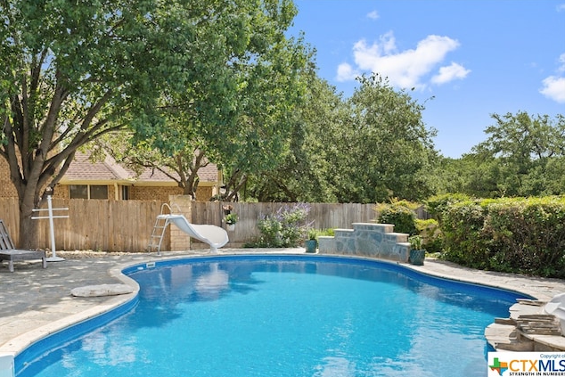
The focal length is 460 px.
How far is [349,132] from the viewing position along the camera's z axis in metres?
20.7

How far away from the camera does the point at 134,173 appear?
23063 mm

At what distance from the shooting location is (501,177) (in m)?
26.7

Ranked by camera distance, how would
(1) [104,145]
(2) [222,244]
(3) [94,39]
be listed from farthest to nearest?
1. (1) [104,145]
2. (2) [222,244]
3. (3) [94,39]

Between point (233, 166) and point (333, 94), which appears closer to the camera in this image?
point (233, 166)

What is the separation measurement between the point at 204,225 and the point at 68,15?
7072 millimetres

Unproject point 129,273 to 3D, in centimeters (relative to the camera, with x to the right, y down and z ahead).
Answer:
(-356, 197, 1059)

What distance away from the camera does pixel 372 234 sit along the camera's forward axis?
1240 cm

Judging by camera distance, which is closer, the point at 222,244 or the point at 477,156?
the point at 222,244

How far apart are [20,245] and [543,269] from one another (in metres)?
12.0

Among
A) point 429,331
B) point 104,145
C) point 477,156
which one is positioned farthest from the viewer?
point 477,156

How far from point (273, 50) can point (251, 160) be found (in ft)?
9.84

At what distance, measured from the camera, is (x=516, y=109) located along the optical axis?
29217 millimetres

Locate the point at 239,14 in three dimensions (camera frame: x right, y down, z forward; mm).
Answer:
(-948, -3809, 9975)

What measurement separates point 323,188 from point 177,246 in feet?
22.7

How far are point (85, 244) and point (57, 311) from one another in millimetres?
7723

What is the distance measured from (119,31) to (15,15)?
82.7 inches

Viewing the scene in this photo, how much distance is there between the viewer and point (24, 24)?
28.2ft

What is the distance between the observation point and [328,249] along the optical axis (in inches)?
517

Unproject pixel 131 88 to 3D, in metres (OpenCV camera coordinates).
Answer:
(-3.19, -2.11, 9.60)

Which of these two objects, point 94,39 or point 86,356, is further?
point 94,39

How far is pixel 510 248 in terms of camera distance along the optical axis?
963 cm

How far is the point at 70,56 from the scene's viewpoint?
8.80 m
